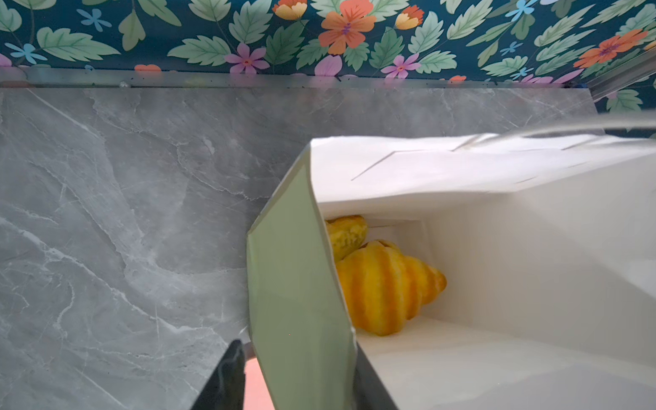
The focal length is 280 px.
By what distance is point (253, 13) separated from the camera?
0.314 metres

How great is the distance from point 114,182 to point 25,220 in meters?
0.091

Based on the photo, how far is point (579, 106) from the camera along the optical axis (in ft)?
1.971

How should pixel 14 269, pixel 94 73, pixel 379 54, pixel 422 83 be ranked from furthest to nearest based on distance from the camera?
pixel 422 83, pixel 379 54, pixel 94 73, pixel 14 269

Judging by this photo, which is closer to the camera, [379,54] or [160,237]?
[160,237]

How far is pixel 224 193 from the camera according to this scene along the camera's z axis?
0.340 metres

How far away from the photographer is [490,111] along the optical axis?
52.0cm

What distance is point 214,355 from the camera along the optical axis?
305 millimetres

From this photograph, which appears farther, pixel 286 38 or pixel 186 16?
pixel 286 38

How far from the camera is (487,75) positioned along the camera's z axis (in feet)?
1.773

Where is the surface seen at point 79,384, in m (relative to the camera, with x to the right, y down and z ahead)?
(-0.247, 0.167, 0.258)

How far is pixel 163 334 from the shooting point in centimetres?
29.1

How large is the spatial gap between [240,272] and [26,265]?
0.714ft

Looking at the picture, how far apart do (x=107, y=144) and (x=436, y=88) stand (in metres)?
0.491

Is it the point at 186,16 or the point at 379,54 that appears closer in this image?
the point at 186,16

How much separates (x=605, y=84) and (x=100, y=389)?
0.970 metres

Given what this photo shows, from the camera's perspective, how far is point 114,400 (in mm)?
266

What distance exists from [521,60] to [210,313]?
0.619m

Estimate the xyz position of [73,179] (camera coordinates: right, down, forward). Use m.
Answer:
(-0.288, -0.027, 0.285)

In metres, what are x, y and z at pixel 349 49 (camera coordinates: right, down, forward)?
(0.028, -0.209, 0.404)

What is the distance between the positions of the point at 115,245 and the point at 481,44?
56.9 centimetres

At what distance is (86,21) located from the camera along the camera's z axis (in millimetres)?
270

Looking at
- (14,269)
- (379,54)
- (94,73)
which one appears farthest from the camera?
(379,54)
